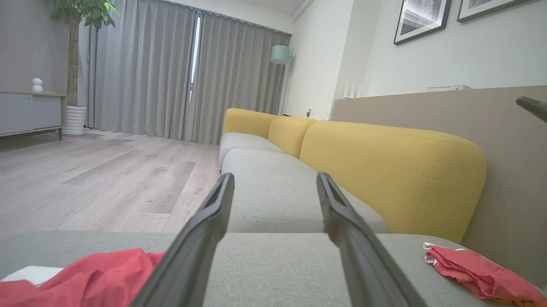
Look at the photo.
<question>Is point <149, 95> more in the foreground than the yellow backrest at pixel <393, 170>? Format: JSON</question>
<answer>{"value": false}</answer>
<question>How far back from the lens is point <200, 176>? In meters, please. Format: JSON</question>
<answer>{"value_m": 1.84}</answer>
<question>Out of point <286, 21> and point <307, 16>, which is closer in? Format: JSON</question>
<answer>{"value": "point <307, 16>"}</answer>
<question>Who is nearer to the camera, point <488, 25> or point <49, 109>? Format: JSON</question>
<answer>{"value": "point <488, 25>"}</answer>
